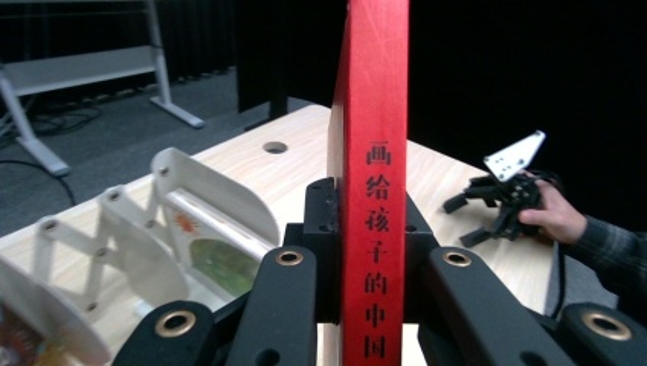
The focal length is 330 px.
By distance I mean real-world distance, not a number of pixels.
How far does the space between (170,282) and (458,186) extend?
534mm

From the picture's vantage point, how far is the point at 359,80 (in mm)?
67

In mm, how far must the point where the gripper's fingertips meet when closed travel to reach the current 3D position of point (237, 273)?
248

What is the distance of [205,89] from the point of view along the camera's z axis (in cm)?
257.7

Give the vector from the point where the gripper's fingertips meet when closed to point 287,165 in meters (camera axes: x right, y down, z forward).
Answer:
(-0.078, -0.041, 0.518)

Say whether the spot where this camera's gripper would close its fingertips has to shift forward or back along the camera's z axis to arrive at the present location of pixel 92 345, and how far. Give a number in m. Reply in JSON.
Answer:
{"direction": "forward", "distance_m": 0.122}

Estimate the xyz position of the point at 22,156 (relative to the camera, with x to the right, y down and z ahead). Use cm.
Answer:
(-150.9, -13.5, 164.5)

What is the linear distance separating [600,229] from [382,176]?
0.559 metres

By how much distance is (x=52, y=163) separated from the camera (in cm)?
156.4

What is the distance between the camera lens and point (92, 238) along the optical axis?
0.950 ft

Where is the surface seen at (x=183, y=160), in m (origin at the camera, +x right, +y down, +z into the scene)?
(-0.134, -0.021, 0.317)

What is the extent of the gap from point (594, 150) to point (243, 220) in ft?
3.810

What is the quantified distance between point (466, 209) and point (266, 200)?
34.9 centimetres

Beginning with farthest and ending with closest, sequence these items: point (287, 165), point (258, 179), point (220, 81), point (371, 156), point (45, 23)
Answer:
point (220, 81) → point (45, 23) → point (287, 165) → point (258, 179) → point (371, 156)

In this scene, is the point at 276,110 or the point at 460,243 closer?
the point at 460,243

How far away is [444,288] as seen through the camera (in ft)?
0.212

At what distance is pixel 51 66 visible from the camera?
166.9 cm

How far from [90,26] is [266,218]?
2.191 meters

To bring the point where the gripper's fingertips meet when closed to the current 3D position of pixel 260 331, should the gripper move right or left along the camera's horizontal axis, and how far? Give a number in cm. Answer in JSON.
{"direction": "left", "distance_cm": 2.0}

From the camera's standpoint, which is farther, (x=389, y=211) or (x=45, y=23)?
(x=45, y=23)

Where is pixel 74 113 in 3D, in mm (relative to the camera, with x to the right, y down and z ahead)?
(-1555, -434, 2046)

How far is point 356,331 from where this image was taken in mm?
66

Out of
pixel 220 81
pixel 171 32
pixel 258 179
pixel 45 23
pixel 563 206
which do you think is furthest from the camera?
pixel 220 81

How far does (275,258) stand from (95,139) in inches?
86.16

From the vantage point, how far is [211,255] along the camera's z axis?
0.340m

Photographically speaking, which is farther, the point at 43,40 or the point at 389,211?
the point at 43,40

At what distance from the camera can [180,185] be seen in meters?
0.339
